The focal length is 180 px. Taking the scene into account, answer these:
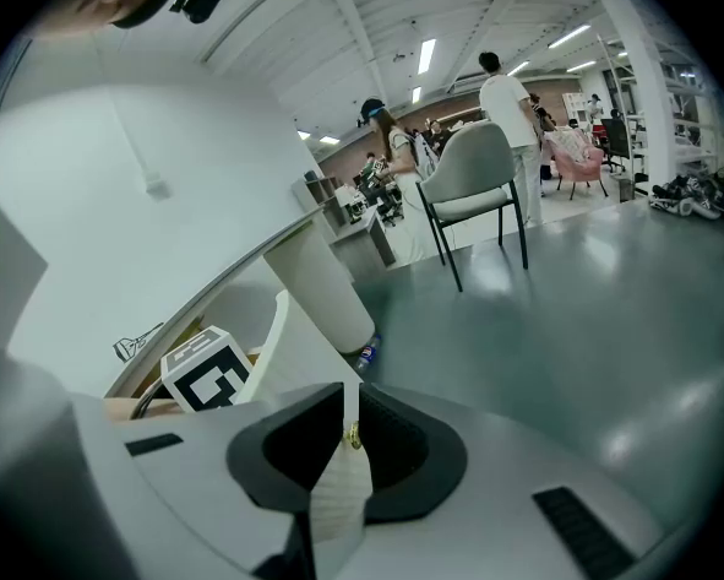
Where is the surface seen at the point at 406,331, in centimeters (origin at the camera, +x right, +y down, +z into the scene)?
(24.6, 23.1, 101.1)

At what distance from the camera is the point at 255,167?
1.127 metres

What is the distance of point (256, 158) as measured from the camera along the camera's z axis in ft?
3.770

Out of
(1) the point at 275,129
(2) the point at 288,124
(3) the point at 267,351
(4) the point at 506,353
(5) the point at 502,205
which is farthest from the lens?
(2) the point at 288,124

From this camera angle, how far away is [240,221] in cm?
95.2

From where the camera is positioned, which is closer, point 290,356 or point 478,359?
point 290,356

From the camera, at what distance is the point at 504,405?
0.504m

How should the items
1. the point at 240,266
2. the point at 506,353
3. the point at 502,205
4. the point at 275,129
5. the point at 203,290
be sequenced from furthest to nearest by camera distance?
the point at 275,129 → the point at 502,205 → the point at 506,353 → the point at 240,266 → the point at 203,290

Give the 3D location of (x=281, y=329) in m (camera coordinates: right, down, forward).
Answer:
(-0.069, 0.034, 0.150)

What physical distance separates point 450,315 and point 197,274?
1.270 m

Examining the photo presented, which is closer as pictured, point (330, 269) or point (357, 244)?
point (330, 269)

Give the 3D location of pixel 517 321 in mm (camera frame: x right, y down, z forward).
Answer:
(710, 142, 710)

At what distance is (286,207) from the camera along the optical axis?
135.1 cm

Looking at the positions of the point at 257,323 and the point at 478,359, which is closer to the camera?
the point at 478,359

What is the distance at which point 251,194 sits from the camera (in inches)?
41.78

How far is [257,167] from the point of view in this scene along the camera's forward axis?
114.8cm

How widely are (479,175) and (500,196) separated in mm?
243

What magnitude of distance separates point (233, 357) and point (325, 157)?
604.0 cm

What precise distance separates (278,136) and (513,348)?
8.022 feet

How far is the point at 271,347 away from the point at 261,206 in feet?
4.356

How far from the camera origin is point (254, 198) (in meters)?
1.075

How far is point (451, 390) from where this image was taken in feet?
2.132

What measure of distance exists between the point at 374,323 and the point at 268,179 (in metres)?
1.348
